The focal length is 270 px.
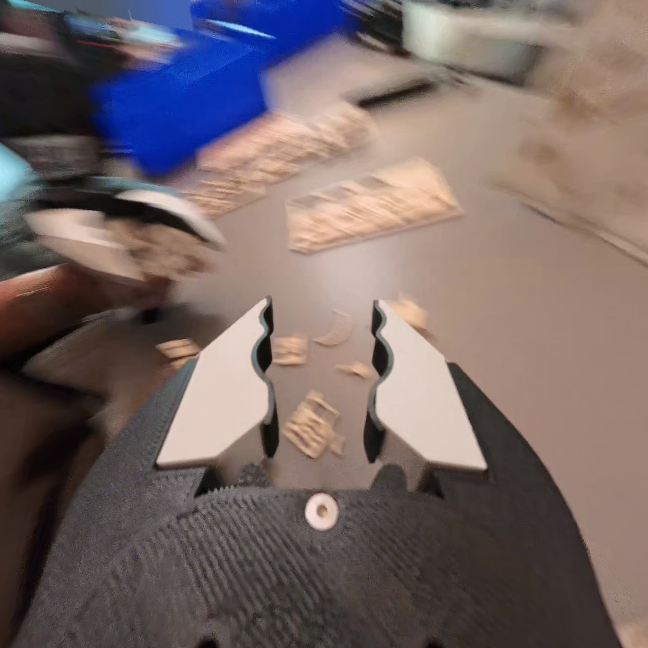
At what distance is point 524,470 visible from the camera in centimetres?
6.0

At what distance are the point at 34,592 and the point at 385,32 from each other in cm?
85.5

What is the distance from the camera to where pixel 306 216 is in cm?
32.1

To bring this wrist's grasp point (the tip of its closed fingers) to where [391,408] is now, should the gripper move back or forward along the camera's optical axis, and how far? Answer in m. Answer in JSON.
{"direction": "back", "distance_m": 0.078}

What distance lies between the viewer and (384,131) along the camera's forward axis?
37.7 cm

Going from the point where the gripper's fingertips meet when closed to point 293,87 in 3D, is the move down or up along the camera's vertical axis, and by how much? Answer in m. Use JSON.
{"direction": "up", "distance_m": 0.465}

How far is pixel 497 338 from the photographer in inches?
7.65

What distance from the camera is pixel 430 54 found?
465 mm

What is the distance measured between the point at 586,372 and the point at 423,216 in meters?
0.185

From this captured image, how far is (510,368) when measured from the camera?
182mm

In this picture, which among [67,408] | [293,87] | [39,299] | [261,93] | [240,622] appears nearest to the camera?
[240,622]

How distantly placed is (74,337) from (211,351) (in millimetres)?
334

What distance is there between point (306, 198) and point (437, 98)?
0.809 ft

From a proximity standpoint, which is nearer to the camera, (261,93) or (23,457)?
(23,457)

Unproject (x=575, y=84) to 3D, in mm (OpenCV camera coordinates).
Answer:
(178, -170, 192)

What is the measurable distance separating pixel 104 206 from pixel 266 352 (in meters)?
0.203

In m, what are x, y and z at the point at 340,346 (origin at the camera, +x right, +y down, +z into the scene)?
(0.014, 0.018, 0.224)

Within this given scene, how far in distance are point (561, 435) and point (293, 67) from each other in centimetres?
81.5

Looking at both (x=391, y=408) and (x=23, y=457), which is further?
(x=23, y=457)

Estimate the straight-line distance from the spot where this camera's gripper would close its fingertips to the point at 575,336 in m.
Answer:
0.172

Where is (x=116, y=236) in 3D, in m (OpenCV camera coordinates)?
(-0.161, -0.068, 0.211)

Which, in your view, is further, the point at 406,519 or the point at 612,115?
the point at 612,115

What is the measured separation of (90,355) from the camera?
11.93 inches

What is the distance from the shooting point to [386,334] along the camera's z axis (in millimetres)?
105

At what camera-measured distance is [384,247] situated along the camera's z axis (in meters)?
0.268

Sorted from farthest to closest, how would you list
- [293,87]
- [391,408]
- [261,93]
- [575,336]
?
[293,87]
[261,93]
[575,336]
[391,408]

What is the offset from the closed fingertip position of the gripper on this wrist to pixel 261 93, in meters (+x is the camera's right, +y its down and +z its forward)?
(-0.113, -0.401, 0.338)
